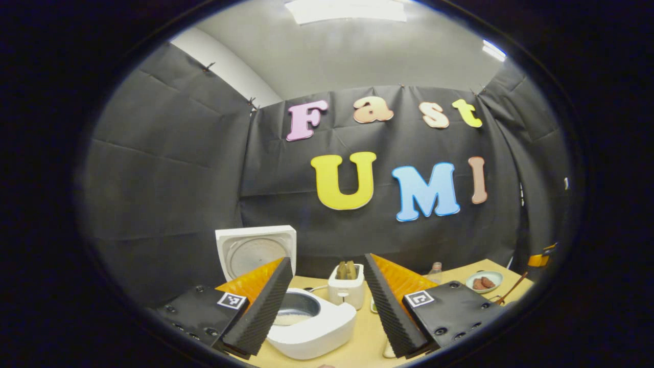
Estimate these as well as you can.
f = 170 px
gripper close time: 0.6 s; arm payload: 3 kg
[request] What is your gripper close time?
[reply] My gripper close time is 0.6 s.
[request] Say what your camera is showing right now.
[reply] A fisheye view past two gripper fingers shows a table with a white open-lidded appliance, a toaster and a plate of food, in front of a black backdrop with colourful letters.
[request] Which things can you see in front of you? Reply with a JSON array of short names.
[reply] ["colourful letters", "black backdrop", "table", "white appliance with open lid", "white toaster", "plate with reddish-brown food", "gripper fingers", "ceiling lights"]
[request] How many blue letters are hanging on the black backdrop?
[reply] There is one blue letter on the backdrop.
[request] What's farther from the viewpoint: the spot at [425, 225] or the toaster near [347, 286]?
[reply] The spot at [425, 225]
